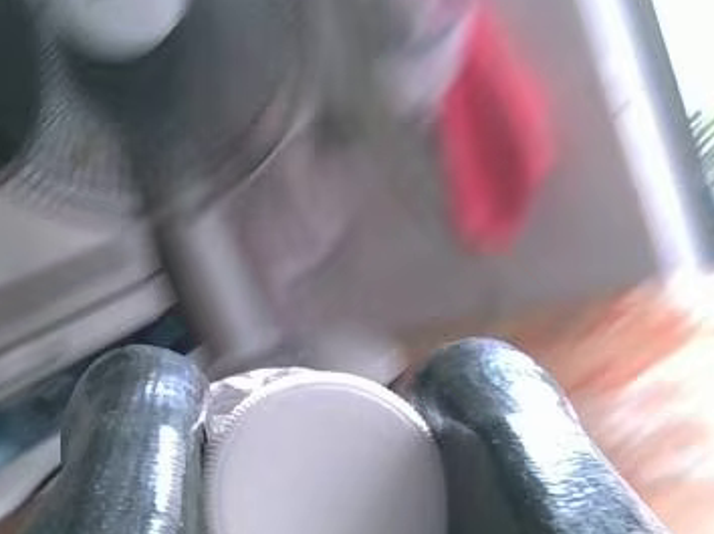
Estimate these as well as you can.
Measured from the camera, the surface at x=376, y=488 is 8.5 centimetres away.
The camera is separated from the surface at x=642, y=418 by 52.3 centimetres.
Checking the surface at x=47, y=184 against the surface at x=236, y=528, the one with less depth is the surface at x=236, y=528.
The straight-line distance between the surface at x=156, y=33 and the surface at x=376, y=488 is 68.1 centimetres.
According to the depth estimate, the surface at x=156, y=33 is 70.5 centimetres from the camera.
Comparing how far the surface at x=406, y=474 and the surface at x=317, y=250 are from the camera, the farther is the surface at x=317, y=250.
